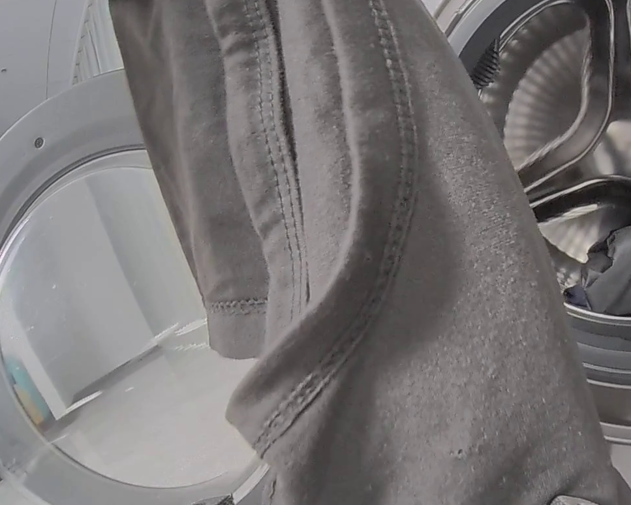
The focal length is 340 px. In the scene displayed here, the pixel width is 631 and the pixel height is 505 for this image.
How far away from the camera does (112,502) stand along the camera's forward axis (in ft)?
0.774

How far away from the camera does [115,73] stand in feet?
0.872

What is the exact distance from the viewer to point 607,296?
262mm

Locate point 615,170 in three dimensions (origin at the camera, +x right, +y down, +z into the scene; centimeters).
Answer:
(39.7, -13.6, 35.7)

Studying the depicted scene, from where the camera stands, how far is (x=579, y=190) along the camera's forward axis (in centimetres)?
40.8

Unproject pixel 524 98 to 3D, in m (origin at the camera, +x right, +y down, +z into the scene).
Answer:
(0.296, -0.246, 0.439)

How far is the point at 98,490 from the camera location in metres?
0.239

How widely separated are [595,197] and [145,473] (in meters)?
0.657

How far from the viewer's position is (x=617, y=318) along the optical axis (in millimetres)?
237

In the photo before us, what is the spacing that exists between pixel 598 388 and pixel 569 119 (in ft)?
1.237

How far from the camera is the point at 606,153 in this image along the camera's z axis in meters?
0.360

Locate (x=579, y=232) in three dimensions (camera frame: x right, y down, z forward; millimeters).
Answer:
(399, -49, 432)

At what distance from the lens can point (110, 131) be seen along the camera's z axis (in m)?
0.265

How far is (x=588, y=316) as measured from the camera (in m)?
0.256

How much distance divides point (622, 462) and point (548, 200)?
0.391 m

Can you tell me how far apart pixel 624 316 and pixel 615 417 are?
10.1 centimetres
